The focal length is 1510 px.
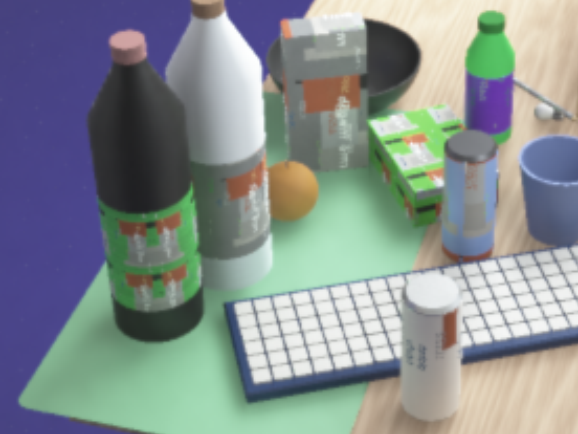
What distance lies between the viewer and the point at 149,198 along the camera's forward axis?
1353 mm

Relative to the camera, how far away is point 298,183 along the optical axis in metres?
1.56

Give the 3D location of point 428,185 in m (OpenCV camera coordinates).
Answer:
(0.144, -0.032, 1.556)

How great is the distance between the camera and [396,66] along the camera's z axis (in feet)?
5.86

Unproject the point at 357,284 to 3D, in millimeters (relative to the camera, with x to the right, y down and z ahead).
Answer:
(67, 65, 1486)

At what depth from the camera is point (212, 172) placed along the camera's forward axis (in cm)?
142.4

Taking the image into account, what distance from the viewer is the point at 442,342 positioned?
1298mm

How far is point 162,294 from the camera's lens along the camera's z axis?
142.2 cm

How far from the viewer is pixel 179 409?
1387 millimetres

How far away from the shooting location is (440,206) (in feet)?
5.15

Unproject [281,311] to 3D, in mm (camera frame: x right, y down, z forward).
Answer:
(-7, 90, 1460)

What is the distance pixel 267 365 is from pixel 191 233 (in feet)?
0.46

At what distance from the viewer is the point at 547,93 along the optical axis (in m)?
1.77
